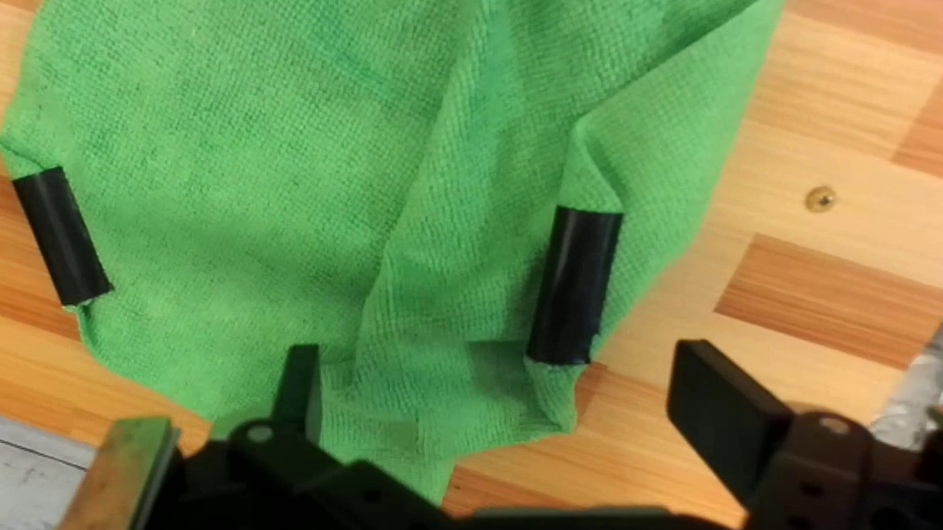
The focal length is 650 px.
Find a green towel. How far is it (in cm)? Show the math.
Location: (248, 169)
Edge pixels: (37, 239), (692, 239)
Size in the image = 692 - 37 = 655 px
Actual size ≈ 21.7 cm
Distance from the camera = focal length × actual size / size in the image = 650 × 21.7 / 655 = 21.5 cm
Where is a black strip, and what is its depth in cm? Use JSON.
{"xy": [576, 284], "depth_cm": 19.2}
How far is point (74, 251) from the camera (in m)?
0.231
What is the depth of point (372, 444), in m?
0.245
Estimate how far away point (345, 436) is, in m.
0.245
